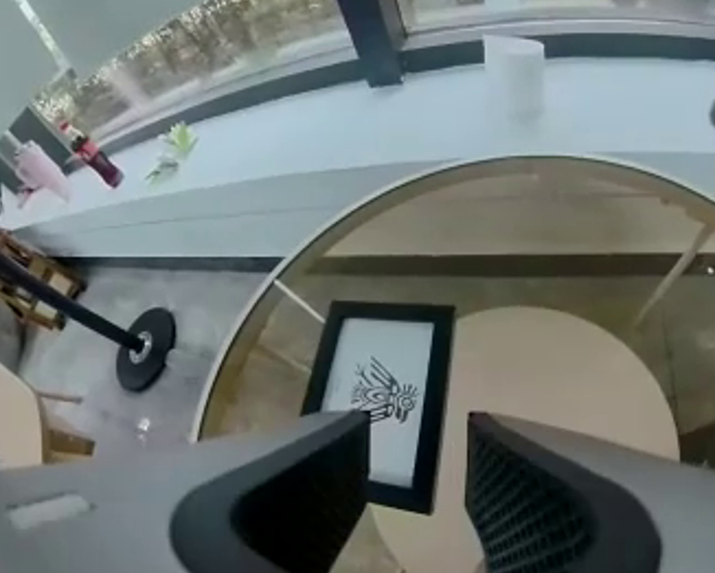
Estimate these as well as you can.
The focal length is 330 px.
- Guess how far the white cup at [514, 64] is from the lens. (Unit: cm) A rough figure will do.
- 38 centimeters, roughly.
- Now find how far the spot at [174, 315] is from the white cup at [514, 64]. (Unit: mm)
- It's about 1179 millimeters.
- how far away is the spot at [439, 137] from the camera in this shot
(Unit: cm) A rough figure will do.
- Roughly 50 centimeters from the viewpoint.
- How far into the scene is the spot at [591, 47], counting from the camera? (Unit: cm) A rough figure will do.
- It's roughly 45 centimeters from the lens.
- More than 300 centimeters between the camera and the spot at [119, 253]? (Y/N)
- N
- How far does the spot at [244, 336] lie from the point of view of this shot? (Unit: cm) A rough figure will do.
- The camera is 35 centimeters from the spot at [244, 336].
